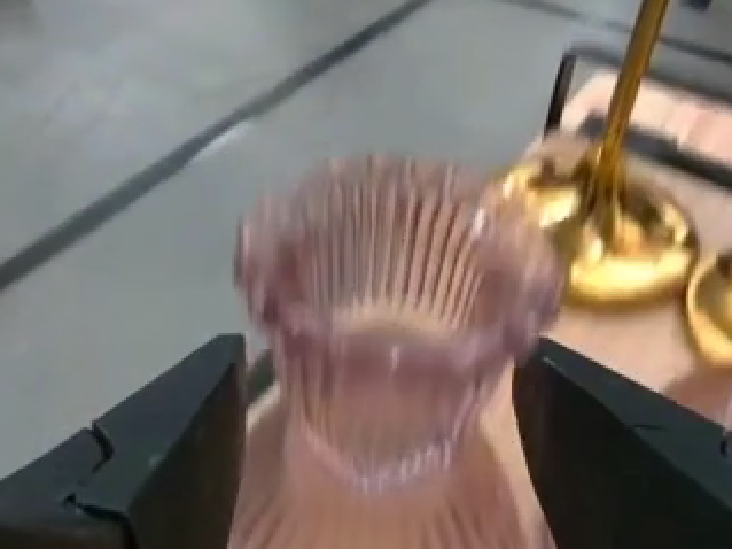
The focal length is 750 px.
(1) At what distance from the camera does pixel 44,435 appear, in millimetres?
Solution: I'd estimate 1364 millimetres.
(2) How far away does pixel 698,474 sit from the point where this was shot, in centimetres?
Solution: I'd estimate 6.8 centimetres.
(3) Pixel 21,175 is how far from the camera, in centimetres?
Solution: The camera is 193.1 centimetres from pixel 21,175.
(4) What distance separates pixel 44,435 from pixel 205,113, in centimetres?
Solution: roughly 113.9 centimetres
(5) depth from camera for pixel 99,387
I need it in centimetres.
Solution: Somewhere near 145.6 centimetres.
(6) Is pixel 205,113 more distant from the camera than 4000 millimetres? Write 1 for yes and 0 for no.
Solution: 0
